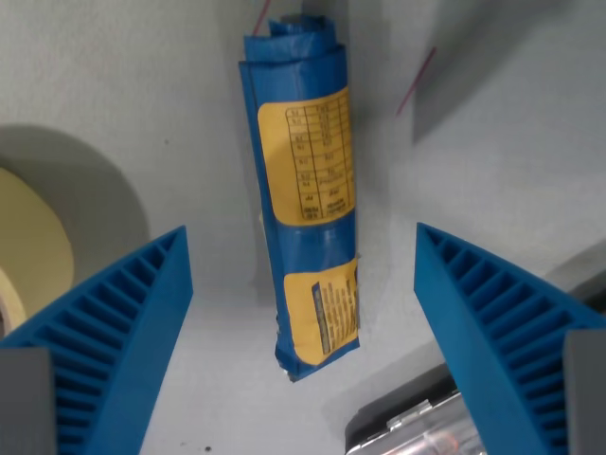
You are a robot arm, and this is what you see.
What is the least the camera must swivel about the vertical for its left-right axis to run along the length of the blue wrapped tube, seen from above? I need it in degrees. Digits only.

85

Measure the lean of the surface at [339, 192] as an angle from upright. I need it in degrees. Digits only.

56

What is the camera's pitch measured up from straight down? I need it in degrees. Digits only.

26

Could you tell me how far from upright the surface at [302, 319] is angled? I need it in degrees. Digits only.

84

